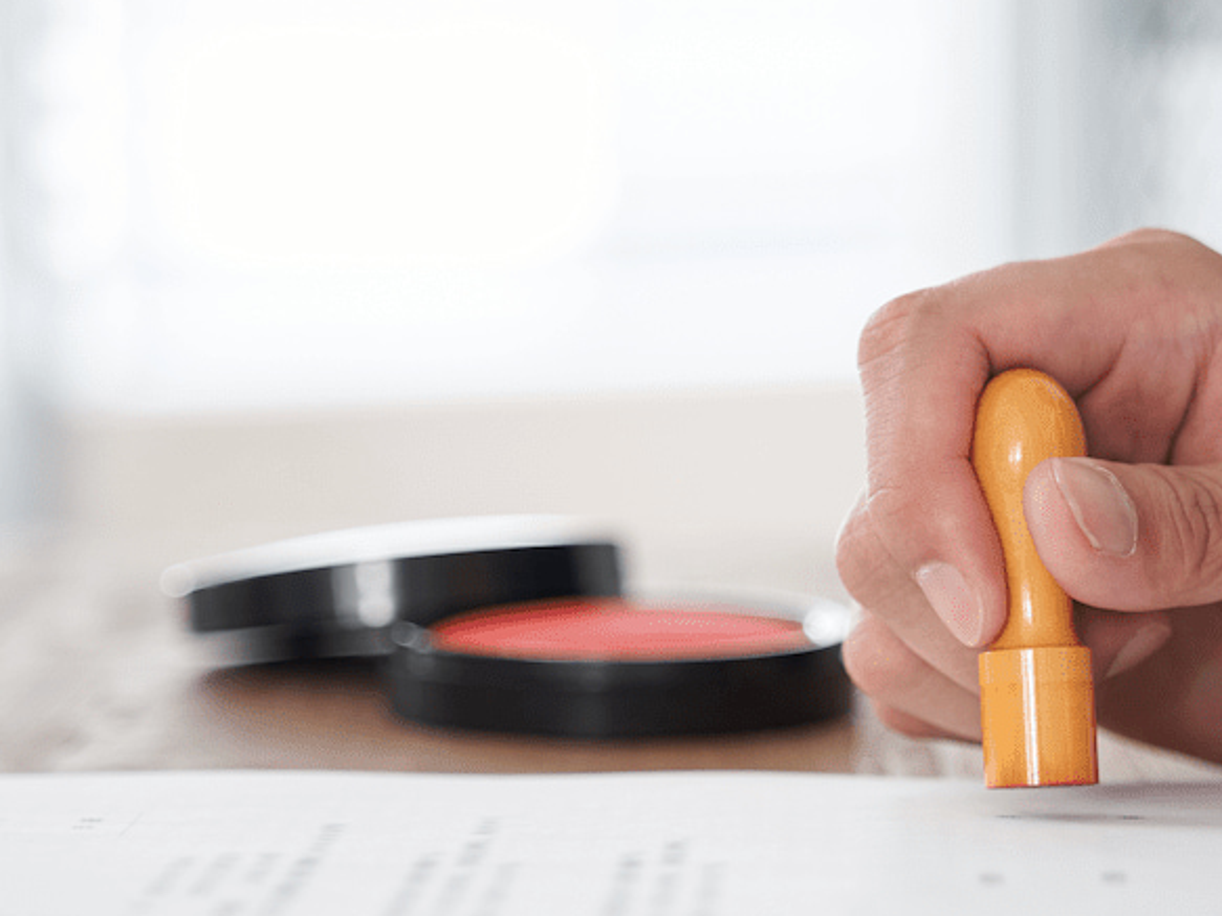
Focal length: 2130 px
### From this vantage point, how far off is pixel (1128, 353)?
About 37.0 cm.

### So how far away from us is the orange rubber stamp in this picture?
Looks like 33.3 cm.

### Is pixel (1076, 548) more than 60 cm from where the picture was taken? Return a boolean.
False

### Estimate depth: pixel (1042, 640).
It's about 33.1 cm away.

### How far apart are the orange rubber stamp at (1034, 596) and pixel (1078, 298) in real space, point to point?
6.0 cm or so.

